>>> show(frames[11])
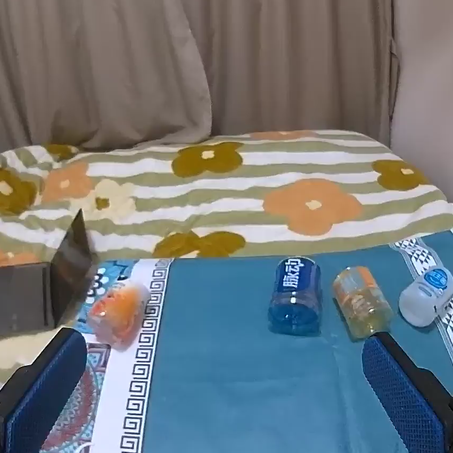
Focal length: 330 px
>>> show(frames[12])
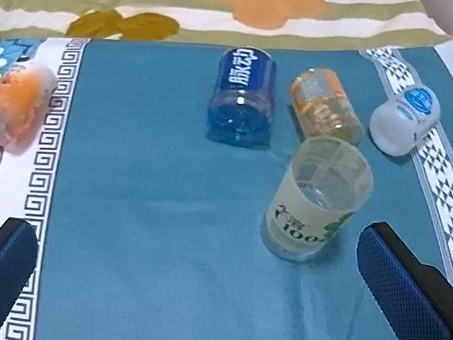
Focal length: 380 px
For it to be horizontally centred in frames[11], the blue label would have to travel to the left.
